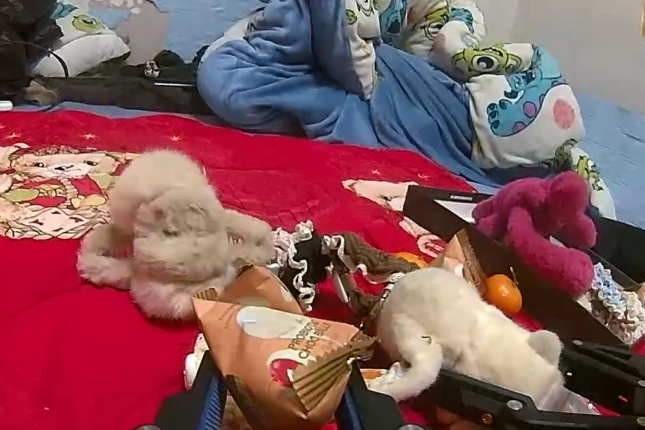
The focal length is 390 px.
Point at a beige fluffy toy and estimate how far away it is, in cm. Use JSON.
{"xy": [168, 244], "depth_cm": 17.9}
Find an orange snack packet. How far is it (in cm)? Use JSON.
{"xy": [284, 361], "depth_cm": 9.7}
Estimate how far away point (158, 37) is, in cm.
108.6
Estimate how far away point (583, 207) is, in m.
0.254
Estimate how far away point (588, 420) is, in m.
0.105
